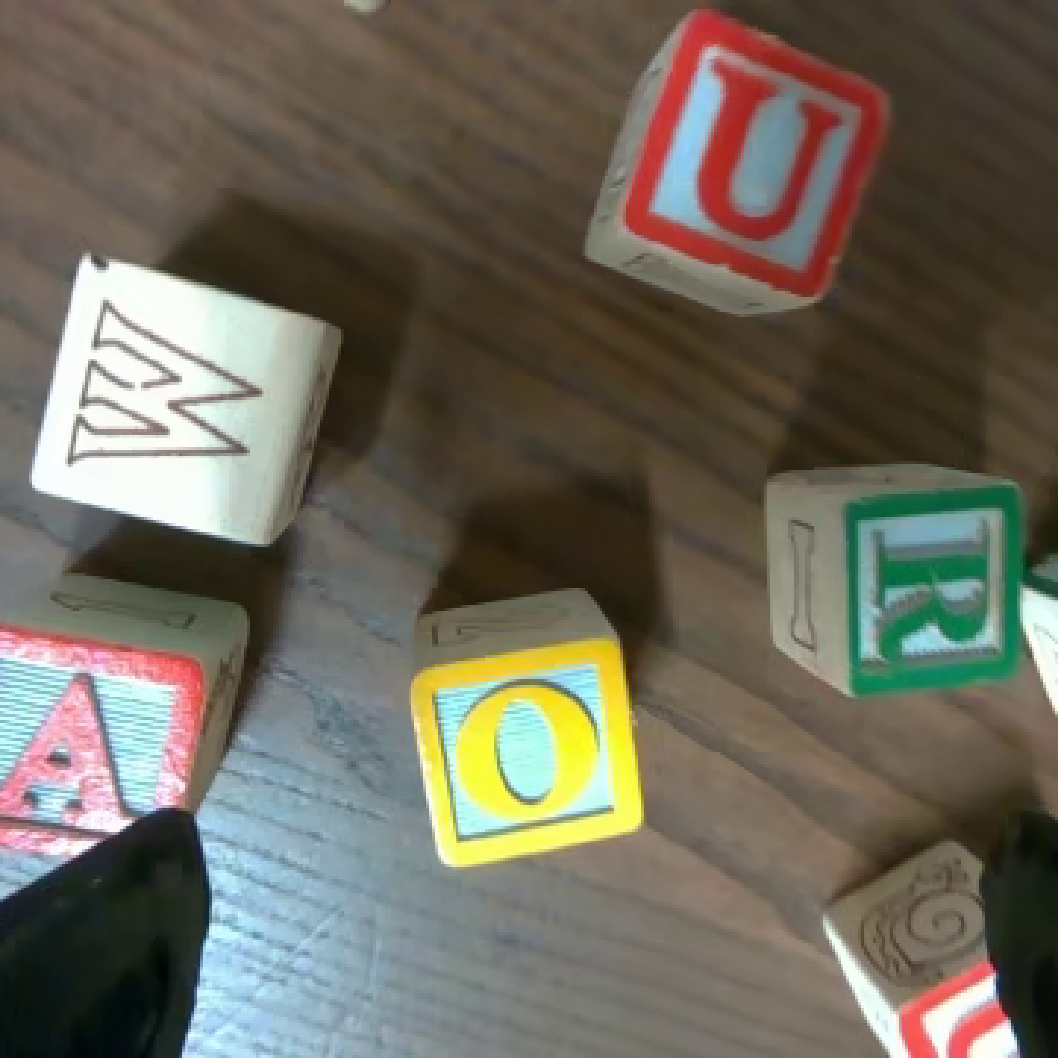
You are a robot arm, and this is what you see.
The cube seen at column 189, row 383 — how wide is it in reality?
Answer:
~3.1 cm.
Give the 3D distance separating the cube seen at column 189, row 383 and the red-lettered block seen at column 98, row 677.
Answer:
~3.9 cm.
